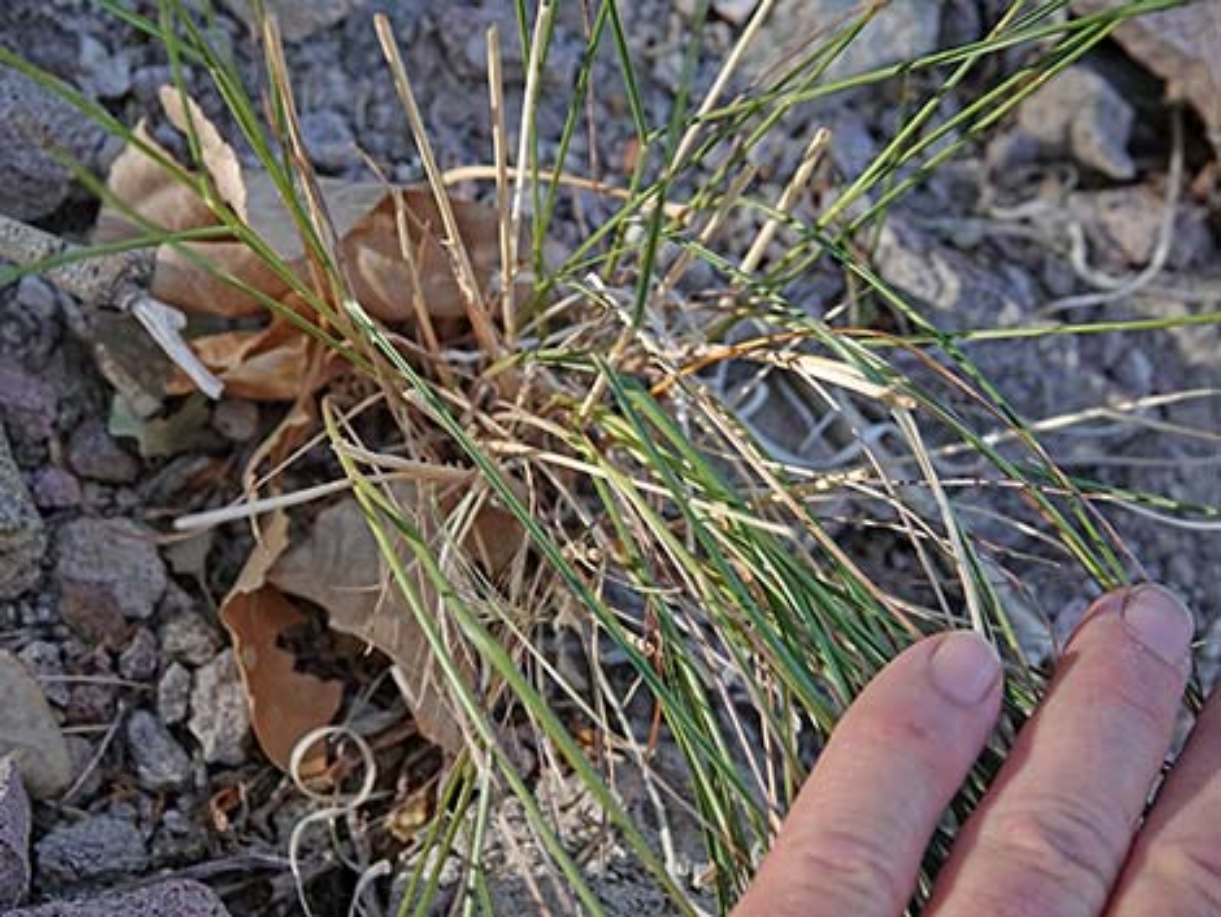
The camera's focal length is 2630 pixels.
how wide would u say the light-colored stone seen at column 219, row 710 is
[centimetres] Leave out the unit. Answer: 0.9
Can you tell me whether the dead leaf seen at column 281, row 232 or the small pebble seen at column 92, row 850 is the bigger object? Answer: dead leaf
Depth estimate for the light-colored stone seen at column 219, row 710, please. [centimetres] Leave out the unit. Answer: 40.7
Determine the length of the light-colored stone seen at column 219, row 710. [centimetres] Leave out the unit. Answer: 1.6
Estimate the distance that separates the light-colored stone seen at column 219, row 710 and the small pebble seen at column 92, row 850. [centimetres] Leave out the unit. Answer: 3.0
